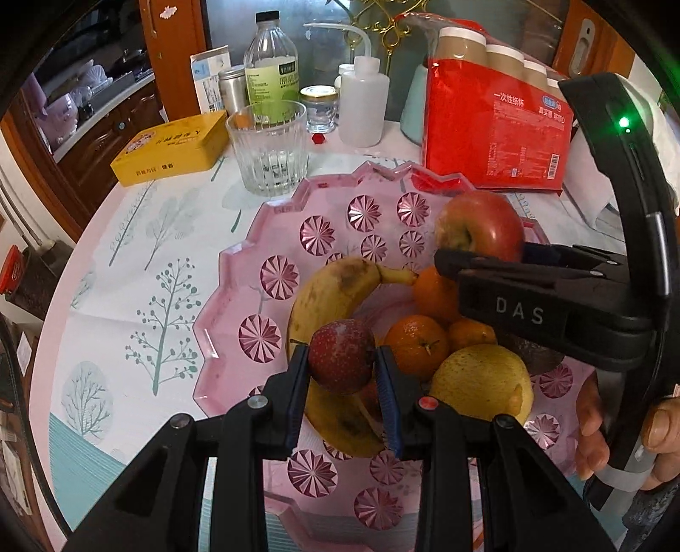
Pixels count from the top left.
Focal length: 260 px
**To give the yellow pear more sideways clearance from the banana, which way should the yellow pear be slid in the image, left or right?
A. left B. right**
B

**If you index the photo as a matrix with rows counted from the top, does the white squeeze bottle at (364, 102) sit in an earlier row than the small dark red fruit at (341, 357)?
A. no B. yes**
B

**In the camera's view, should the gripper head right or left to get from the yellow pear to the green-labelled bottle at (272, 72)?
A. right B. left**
B

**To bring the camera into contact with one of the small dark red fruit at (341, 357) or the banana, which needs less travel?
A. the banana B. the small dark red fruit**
B

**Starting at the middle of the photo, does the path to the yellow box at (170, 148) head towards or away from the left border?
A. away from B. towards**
B

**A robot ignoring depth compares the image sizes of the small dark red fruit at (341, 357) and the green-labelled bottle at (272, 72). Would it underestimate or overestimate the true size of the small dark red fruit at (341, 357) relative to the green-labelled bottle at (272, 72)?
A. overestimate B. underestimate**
A

